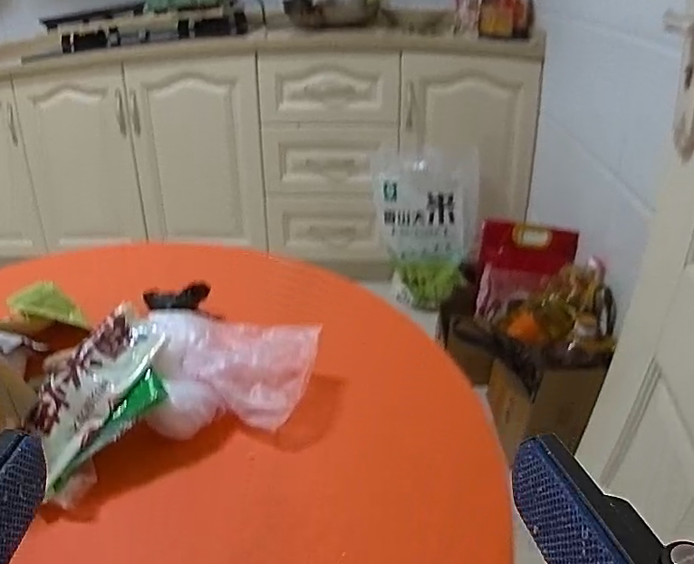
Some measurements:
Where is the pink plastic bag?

It is on the orange table, next to a white and green packet.

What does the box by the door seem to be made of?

It seems to be made of brown cardboard.

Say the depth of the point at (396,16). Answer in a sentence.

From where the picture was taken, the point at (396,16) is about 167.5 cm away.

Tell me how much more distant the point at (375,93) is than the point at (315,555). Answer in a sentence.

From the viewpoint, the point at (375,93) is farther than the point at (315,555) by approximately 125.8 cm.

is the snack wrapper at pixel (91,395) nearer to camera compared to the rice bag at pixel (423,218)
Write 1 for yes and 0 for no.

1

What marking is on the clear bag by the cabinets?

Large black Chinese characters

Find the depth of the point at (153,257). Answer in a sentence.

In camera coordinates, the point at (153,257) has a depth of 53.0 cm.

